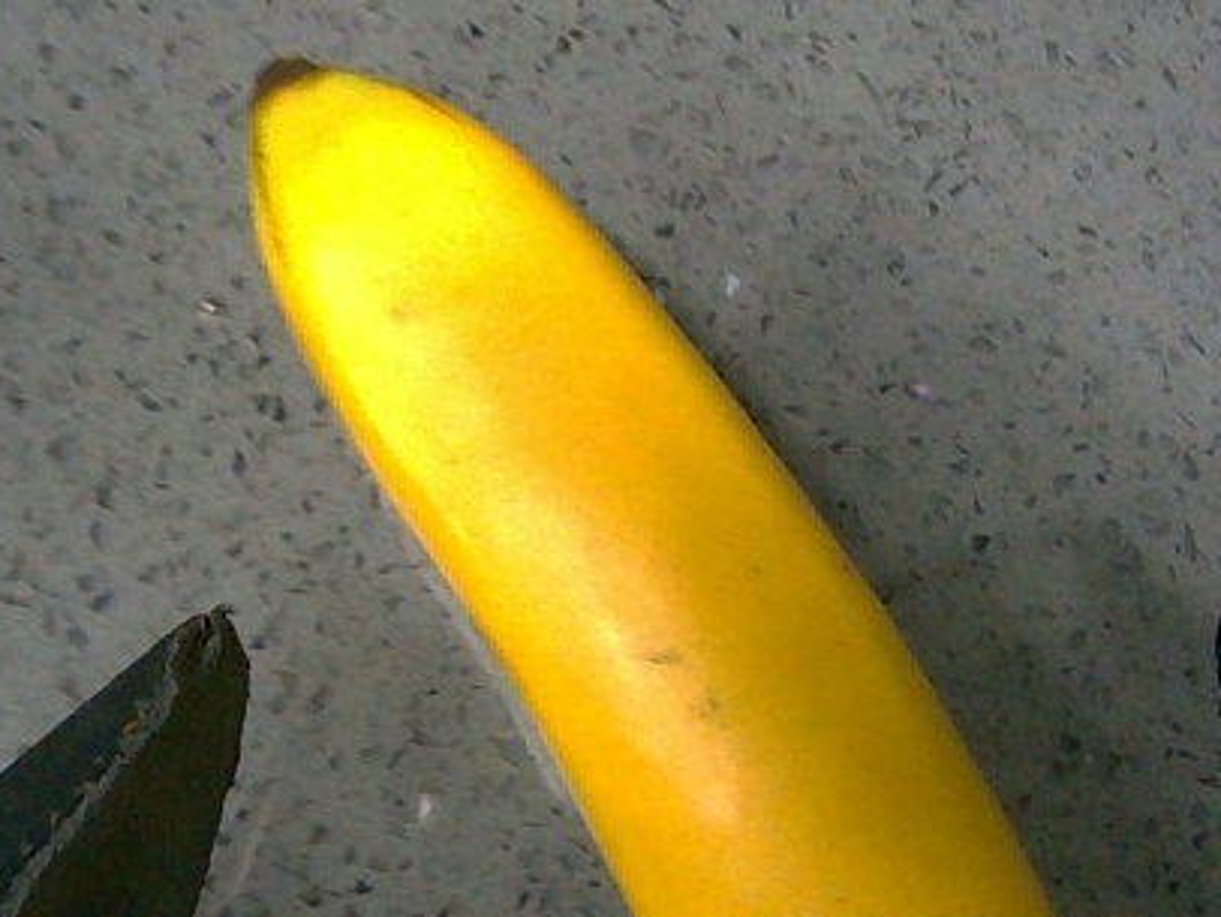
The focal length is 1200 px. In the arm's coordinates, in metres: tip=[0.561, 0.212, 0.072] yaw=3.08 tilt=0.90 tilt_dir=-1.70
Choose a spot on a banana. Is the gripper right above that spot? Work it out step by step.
Banana: at (819, 864)
Going straight down, the gripper lands at: (681, 652)
Offset right in the image ≈ 0.012 m
Offset up in the image ≈ -0.017 m
Image right, in the arm's axes = (cos(yaw), sin(yaw)) = (cos(3.08), sin(3.08)) = (-0.998, 0.062)
Image up, in the arm's axes = (-sin(yaw), cos(yaw)) = (-0.062, -0.998)
Move = offset right × image right + offset up × image up = 0.012 × (-0.998, 0.062) + (-0.017) × (-0.062, -0.998) = (-0.011, 0.018) m
New position = tip + move = (0.561, 0.212) + (-0.011, 0.018) = (0.550, 0.230) m
Distance to move = √((-0.011)² + 0.018²) = 0.021 m
Lined up (within 0.02 m)? 0.021 ≥ 0.02, so no
